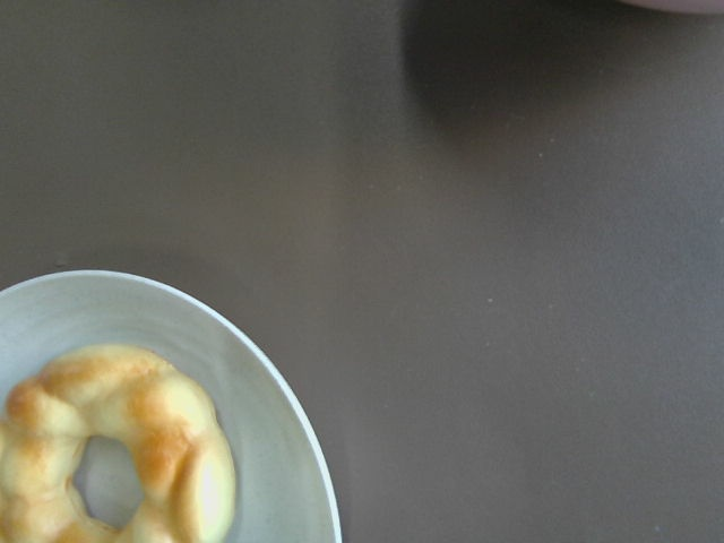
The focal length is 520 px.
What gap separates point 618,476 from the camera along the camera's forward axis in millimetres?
182

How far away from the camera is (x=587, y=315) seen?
0.621 ft

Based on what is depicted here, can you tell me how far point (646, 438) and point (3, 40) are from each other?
330 millimetres

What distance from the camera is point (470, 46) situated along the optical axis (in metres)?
0.207

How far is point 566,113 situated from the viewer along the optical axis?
0.197 meters

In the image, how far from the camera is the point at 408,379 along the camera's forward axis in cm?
20.0

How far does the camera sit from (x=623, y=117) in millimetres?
193

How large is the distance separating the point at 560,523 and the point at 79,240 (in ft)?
0.747

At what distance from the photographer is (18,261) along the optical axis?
0.787ft

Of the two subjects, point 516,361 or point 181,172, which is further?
point 181,172

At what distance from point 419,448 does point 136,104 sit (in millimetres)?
191

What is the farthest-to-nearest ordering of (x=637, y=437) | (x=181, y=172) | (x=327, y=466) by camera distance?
(x=181, y=172) → (x=327, y=466) → (x=637, y=437)

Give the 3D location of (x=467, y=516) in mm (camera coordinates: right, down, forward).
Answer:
(38, 90, 191)

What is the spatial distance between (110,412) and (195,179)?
0.330ft

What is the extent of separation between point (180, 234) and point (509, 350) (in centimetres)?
14.3

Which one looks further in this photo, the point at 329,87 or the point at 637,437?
the point at 329,87

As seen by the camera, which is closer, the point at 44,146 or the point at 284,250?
the point at 284,250

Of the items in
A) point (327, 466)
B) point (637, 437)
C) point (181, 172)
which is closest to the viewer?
point (637, 437)

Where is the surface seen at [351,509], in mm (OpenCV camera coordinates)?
(-5, 92, 200)

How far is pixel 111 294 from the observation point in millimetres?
214

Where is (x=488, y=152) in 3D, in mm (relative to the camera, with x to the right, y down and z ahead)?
(48, -45, 202)

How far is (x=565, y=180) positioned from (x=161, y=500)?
0.192 metres

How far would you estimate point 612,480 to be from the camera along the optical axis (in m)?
0.183
